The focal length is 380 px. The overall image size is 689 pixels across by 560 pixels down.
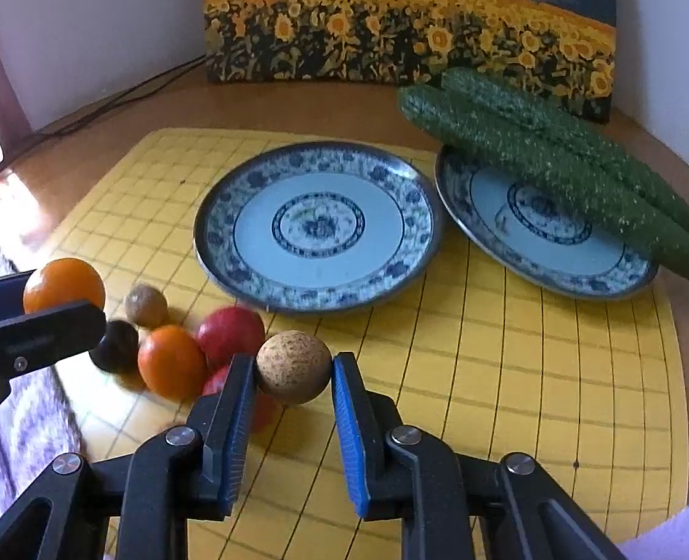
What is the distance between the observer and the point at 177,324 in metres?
0.190

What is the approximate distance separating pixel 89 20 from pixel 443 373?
22.72 inches

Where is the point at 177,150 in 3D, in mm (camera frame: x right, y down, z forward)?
(-147, -116, 300)

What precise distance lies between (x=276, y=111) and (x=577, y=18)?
0.360 m

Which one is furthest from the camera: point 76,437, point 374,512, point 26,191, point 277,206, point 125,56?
point 125,56

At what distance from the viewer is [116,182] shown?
27.7cm

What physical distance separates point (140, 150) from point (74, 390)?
24.2 centimetres

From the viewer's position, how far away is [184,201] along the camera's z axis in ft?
0.832

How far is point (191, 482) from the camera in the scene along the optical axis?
67 millimetres

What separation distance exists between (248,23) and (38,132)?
347mm

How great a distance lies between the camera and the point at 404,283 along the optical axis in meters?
0.186

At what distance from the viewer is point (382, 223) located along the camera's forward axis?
0.229 m

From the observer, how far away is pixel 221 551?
0.121m

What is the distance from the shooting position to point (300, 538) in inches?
4.99

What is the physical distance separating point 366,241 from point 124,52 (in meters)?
0.470

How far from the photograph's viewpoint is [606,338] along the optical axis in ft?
0.588

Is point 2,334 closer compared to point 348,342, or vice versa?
point 2,334

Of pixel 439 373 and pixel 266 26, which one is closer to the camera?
pixel 439 373

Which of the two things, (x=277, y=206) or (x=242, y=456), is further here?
(x=277, y=206)

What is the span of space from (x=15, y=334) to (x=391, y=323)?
16.4cm

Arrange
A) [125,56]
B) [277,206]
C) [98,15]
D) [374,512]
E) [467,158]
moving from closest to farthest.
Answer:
1. [374,512]
2. [277,206]
3. [467,158]
4. [98,15]
5. [125,56]

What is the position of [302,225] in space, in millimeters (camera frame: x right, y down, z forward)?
(-26, -33, 229)

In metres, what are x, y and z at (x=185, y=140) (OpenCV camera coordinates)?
(-0.145, -0.129, 0.310)
